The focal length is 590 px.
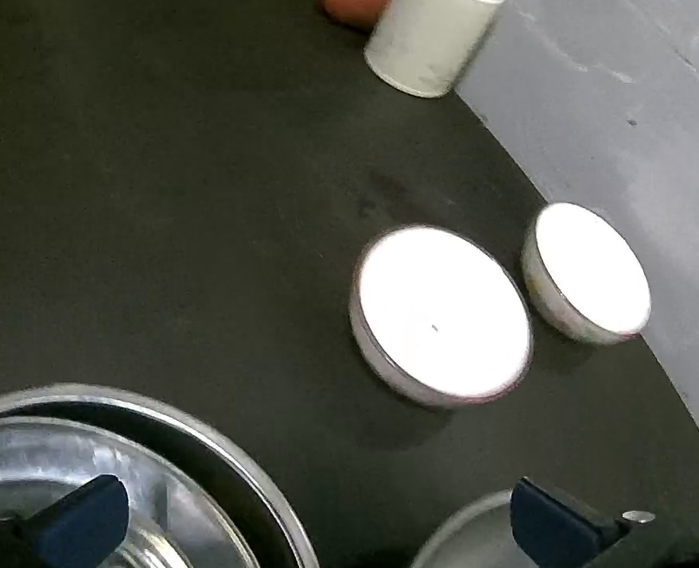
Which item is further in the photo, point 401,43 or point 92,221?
point 401,43

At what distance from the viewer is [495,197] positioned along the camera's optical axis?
37.6cm

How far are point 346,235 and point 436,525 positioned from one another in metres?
0.15

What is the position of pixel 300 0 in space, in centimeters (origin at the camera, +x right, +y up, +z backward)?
(-3.5, 22.5, -43.0)

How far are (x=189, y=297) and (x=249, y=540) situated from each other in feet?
0.38

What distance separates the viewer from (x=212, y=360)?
0.818 ft

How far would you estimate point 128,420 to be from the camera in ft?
0.64

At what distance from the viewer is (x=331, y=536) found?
22.6 centimetres

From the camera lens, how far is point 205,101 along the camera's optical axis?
33.2cm

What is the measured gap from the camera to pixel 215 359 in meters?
0.25

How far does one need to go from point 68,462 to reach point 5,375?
6.1 centimetres

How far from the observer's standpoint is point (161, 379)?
23.6cm

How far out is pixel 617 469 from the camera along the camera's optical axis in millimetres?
299

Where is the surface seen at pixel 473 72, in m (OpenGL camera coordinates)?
(0.091, 0.156, -0.411)

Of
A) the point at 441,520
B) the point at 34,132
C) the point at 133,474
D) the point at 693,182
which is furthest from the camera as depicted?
the point at 693,182

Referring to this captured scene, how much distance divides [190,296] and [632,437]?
260 mm

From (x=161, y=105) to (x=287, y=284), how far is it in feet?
0.44

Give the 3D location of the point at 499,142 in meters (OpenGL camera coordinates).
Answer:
(0.109, 0.104, -0.413)

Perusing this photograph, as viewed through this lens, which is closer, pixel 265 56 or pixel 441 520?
pixel 441 520

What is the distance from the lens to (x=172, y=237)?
10.82 inches

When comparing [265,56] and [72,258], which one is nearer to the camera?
[72,258]

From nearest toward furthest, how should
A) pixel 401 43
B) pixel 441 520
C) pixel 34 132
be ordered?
pixel 441 520, pixel 34 132, pixel 401 43

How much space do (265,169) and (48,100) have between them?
0.13m
